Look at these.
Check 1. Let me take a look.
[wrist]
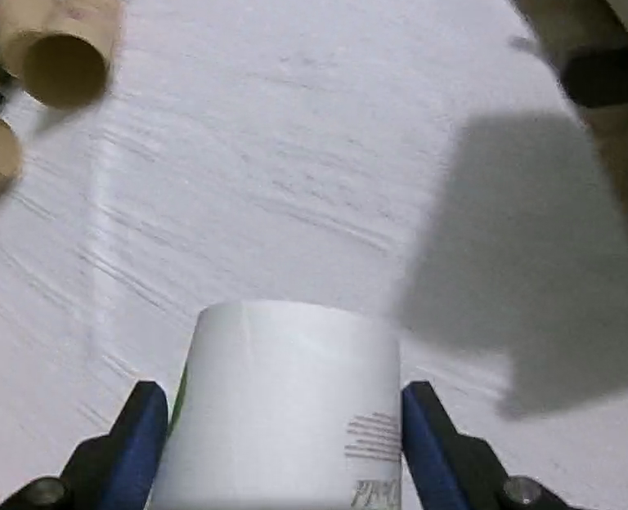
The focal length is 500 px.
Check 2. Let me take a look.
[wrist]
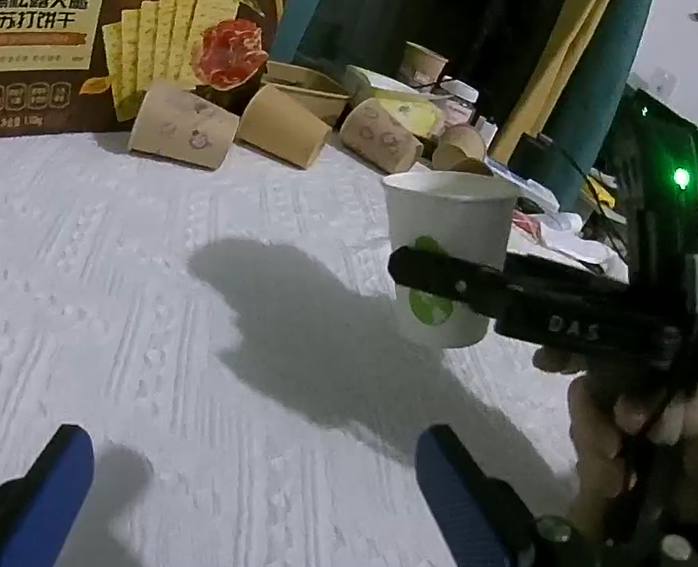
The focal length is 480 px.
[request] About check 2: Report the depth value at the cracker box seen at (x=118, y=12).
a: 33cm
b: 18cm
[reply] a: 33cm
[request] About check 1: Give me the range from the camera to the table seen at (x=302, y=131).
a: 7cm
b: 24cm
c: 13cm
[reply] b: 24cm
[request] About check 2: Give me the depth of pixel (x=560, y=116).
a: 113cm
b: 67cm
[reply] a: 113cm
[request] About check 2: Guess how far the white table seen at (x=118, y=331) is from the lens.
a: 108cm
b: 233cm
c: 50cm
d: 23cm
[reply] d: 23cm
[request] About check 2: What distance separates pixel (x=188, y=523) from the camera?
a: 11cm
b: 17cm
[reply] b: 17cm
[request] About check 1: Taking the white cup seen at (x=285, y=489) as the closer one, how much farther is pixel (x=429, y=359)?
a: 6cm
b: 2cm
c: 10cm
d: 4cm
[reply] c: 10cm
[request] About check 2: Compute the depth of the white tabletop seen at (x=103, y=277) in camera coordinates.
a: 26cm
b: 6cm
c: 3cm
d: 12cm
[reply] a: 26cm
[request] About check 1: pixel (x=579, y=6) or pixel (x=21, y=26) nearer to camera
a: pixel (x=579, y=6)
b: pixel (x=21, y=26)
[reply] b: pixel (x=21, y=26)
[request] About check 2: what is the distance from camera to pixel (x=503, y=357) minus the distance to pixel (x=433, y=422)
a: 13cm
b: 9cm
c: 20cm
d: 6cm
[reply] b: 9cm
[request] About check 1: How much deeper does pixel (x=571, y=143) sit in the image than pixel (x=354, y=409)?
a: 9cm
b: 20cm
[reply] a: 9cm
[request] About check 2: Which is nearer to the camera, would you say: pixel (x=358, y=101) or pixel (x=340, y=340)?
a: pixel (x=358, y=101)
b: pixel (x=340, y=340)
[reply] b: pixel (x=340, y=340)
